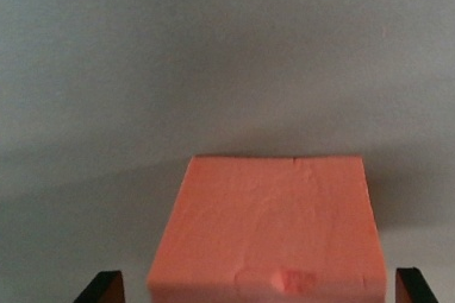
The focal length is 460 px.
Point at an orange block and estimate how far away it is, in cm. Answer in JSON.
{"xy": [268, 273], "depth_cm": 12.0}
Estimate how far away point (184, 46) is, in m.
0.155
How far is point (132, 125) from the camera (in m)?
0.169
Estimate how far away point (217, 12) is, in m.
0.149
